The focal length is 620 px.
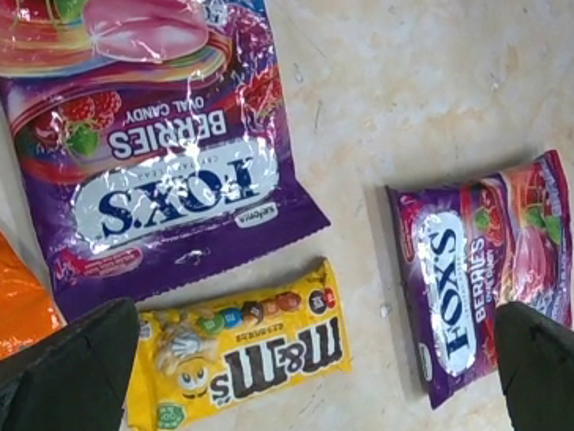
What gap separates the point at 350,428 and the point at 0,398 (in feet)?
0.96

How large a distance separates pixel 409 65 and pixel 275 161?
0.406 feet

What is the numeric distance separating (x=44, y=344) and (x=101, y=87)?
165 mm

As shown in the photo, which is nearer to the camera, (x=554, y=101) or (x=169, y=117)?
(x=169, y=117)

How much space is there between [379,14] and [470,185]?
114mm

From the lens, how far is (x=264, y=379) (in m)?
0.30

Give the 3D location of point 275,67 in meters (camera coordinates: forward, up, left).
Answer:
(0.294, 0.070, 0.005)

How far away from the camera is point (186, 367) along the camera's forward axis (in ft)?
0.91

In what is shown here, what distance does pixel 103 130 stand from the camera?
0.26m

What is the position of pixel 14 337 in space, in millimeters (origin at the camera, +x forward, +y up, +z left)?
(251, -49, 110)

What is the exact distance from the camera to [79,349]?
11.6 cm

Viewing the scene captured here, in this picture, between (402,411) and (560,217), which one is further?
(560,217)

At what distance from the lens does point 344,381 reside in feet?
1.15

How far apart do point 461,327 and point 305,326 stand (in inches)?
4.25

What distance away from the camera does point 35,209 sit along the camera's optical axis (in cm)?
25.2

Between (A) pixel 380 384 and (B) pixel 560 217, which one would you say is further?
(B) pixel 560 217

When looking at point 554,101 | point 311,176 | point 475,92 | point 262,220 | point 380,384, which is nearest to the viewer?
point 262,220

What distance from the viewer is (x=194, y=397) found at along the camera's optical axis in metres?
0.28

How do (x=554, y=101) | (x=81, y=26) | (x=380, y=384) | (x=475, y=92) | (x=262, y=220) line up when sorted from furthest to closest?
(x=554, y=101), (x=475, y=92), (x=380, y=384), (x=262, y=220), (x=81, y=26)

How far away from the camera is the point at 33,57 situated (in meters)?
0.25

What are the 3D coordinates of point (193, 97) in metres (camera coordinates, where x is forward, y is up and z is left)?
(0.275, 0.052, 0.041)

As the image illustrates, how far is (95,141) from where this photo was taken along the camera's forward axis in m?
0.26

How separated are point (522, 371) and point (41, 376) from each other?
0.306 feet
